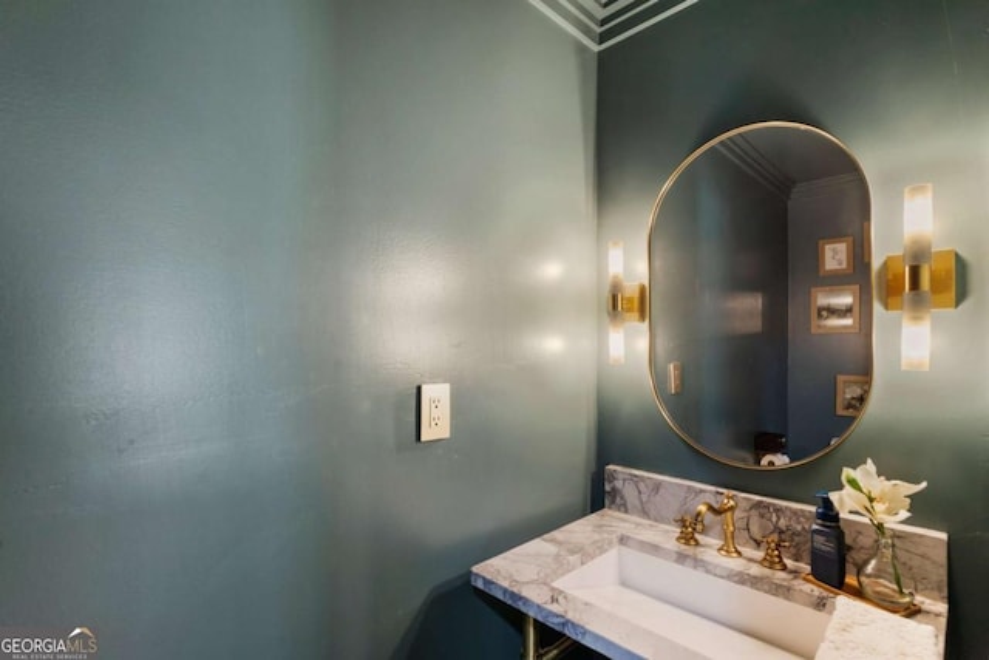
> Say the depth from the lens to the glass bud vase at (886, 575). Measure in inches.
around 38.9 inches
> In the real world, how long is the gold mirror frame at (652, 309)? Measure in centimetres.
around 84.4 centimetres
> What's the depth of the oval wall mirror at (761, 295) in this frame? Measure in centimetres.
around 121.7 centimetres
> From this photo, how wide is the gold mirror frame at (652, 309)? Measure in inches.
around 21.6 inches
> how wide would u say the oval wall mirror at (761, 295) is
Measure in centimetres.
around 49.6 centimetres
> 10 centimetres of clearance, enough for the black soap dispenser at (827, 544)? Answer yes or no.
yes
